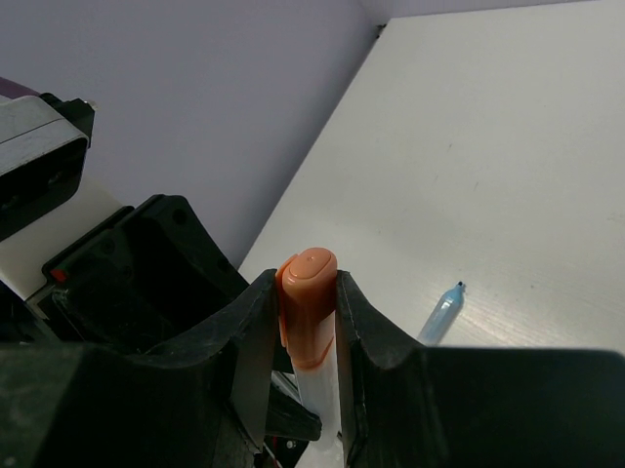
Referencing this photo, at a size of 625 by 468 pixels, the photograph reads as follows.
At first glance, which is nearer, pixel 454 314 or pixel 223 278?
pixel 223 278

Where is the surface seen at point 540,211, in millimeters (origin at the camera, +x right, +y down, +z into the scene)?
(271, -25, 469)

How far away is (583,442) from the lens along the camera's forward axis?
2.9cm

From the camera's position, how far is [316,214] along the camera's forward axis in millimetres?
711

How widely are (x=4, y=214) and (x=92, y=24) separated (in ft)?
1.840

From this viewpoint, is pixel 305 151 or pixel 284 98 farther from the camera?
pixel 305 151

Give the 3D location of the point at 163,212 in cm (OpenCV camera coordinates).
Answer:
(-7.3, -0.9, 17.6)

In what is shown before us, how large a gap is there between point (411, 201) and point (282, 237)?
0.880 ft

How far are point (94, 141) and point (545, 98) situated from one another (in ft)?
2.201

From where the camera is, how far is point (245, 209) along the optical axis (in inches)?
31.80

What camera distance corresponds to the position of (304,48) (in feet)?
2.555

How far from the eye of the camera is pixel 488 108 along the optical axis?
0.574m

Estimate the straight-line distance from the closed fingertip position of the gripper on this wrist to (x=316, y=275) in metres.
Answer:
0.024

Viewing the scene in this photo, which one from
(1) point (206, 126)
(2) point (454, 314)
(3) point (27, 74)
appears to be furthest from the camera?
(1) point (206, 126)

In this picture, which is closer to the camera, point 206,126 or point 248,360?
point 248,360

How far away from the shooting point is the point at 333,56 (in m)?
0.827

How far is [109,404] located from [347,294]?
0.081 metres

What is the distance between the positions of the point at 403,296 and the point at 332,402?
0.380 metres

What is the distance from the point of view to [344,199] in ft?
2.247

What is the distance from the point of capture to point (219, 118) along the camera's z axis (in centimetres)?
71.3

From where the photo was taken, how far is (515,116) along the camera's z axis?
0.542 meters

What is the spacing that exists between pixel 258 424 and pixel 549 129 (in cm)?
54.7

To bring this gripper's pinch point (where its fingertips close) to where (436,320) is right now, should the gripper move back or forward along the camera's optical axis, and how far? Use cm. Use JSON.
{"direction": "forward", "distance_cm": 33.4}

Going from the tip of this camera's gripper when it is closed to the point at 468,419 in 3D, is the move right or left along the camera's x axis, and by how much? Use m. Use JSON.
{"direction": "right", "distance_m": 0.018}

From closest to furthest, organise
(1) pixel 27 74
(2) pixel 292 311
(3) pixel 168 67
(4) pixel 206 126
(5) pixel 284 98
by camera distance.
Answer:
1. (2) pixel 292 311
2. (1) pixel 27 74
3. (3) pixel 168 67
4. (4) pixel 206 126
5. (5) pixel 284 98

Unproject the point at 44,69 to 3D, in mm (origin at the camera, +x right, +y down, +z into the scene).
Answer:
(-390, -228, 533)

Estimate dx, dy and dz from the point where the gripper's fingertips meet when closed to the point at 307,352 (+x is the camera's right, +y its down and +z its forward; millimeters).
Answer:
(1, 27, -4)
